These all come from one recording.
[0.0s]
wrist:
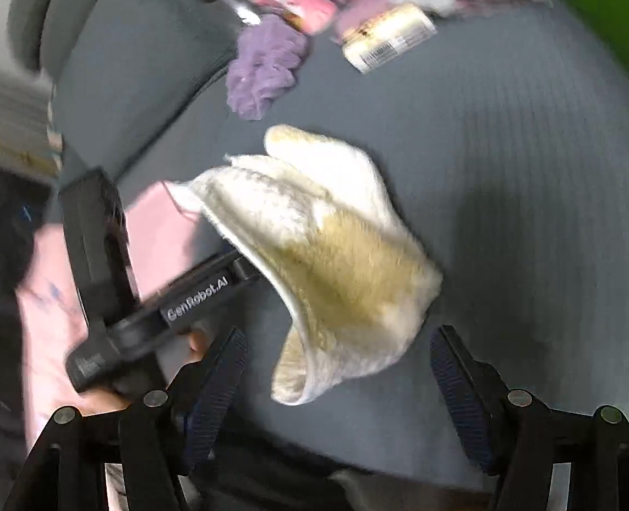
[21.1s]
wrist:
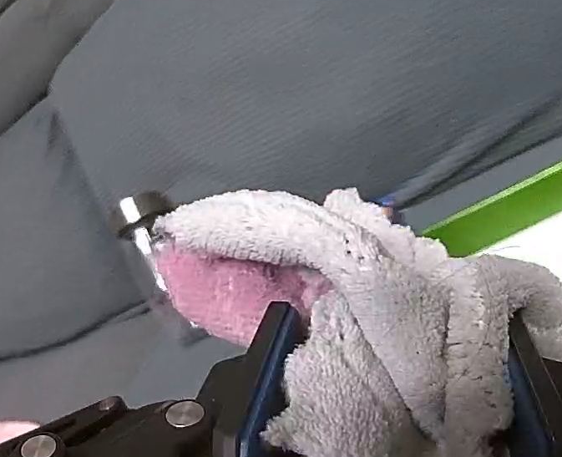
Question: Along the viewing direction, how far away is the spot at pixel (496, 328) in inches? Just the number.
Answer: 3.7

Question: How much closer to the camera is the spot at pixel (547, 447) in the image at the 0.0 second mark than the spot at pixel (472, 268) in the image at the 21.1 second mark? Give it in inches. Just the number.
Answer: 2.1

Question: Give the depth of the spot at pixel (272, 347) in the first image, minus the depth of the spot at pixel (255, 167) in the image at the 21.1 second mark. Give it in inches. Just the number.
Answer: -10.6

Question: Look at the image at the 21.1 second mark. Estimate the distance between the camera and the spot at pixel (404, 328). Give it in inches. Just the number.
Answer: 3.8

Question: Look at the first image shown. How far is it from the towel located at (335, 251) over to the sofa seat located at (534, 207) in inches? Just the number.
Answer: 3.9

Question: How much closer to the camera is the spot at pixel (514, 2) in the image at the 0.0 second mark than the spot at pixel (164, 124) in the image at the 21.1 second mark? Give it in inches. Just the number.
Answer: 15.4

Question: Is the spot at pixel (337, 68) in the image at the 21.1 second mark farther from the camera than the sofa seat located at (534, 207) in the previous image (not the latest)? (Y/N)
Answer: Y.

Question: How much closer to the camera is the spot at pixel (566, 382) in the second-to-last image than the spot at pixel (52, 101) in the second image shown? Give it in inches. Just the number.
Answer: 21.3

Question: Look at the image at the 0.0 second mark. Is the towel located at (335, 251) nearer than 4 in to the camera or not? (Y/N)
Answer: N.

